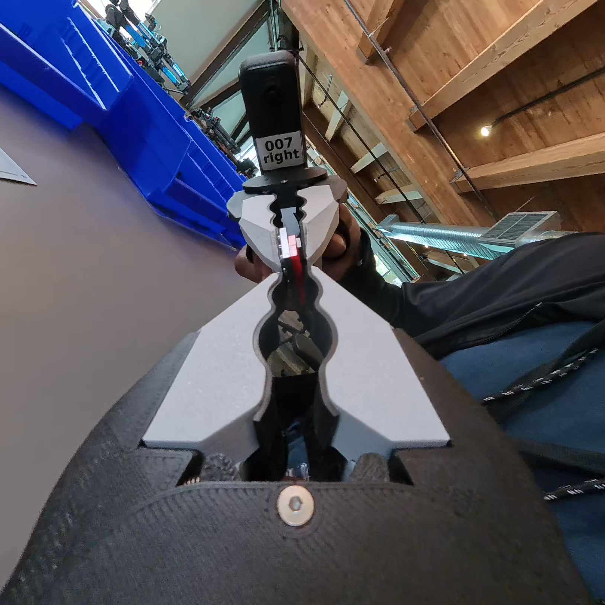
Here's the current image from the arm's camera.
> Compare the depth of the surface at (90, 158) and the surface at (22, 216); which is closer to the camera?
surface at (22, 216)
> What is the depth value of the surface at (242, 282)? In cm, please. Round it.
51
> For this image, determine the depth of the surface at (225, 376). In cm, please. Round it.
8
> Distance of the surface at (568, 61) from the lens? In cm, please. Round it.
257
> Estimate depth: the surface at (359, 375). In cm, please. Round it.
8
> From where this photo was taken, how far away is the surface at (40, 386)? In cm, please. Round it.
14
